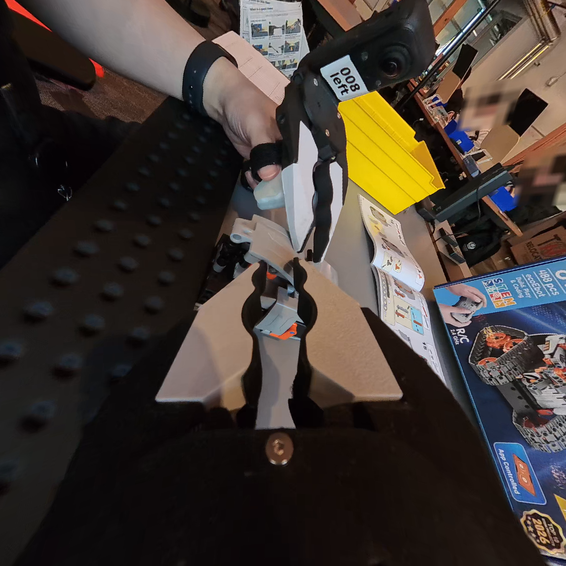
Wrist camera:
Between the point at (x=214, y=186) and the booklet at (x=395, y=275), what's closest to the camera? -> point at (x=214, y=186)
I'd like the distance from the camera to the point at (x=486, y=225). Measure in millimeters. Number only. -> 2221
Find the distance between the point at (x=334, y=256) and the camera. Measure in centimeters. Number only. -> 32.9
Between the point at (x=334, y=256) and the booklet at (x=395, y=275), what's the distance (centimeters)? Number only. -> 13.4
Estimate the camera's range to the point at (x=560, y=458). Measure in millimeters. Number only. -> 254
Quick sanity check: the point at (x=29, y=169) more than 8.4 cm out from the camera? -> Yes.
